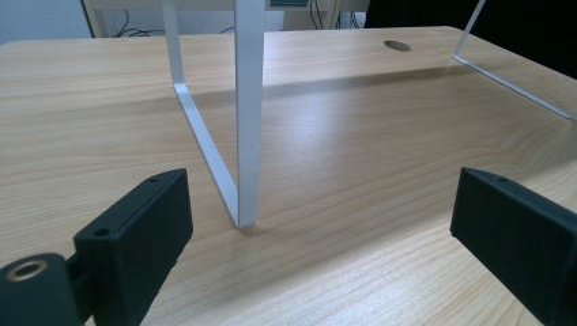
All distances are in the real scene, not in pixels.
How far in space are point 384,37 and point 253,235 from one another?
69.1cm

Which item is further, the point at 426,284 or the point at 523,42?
the point at 523,42

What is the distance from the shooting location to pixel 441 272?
235 mm

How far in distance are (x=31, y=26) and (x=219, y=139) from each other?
136.2cm

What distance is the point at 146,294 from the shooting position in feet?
0.231

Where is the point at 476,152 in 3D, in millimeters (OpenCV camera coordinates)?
(245, -14, 382)

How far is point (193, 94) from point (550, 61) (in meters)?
1.123

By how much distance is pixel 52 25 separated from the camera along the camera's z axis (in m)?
1.199

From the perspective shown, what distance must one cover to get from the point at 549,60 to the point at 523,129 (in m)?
0.729

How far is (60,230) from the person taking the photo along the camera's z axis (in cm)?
22.1

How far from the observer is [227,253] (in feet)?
0.735

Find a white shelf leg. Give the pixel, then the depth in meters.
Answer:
(249,116), 0.170 meters

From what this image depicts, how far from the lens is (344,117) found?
408mm

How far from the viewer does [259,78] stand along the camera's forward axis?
0.158m

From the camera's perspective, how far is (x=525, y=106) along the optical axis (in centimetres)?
52.2

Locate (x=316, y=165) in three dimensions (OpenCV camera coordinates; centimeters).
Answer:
(3.0, 0.2, 32.0)

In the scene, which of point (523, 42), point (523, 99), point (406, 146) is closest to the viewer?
point (406, 146)

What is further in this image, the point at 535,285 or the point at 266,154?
the point at 266,154
